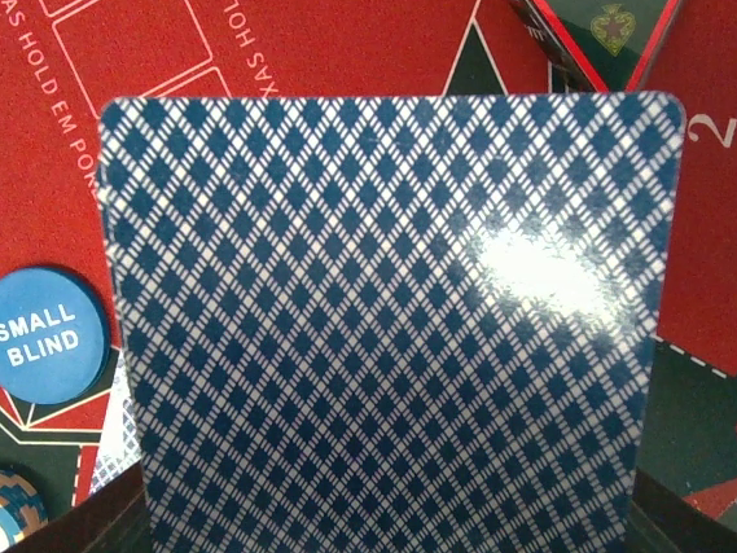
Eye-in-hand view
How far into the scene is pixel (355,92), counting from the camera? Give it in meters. About 0.16 meters.
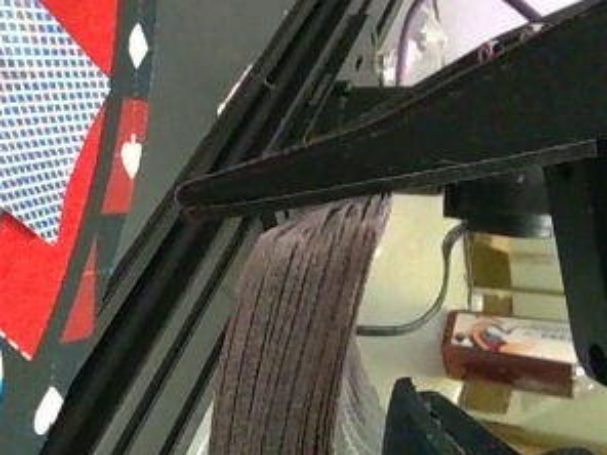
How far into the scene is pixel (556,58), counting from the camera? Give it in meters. About 0.11 meters.
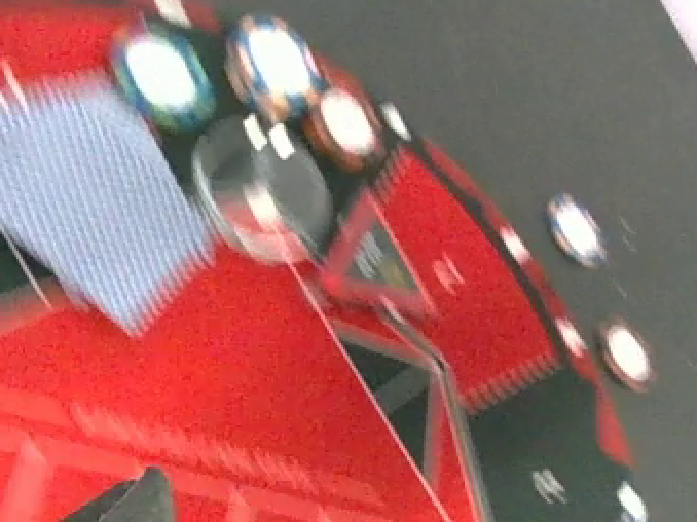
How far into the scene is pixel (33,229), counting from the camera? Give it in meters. About 0.30 meters.
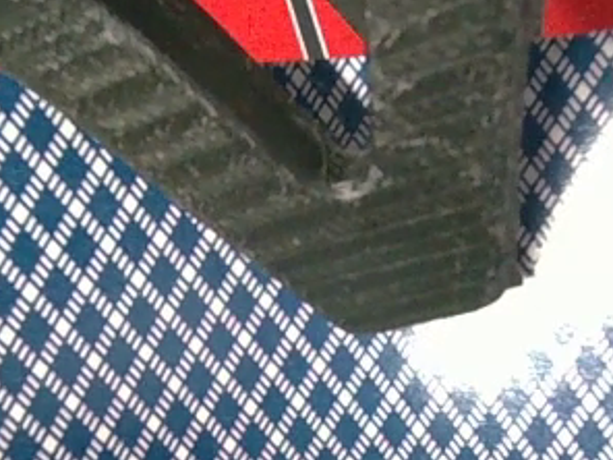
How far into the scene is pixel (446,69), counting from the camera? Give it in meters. About 0.05 meters.
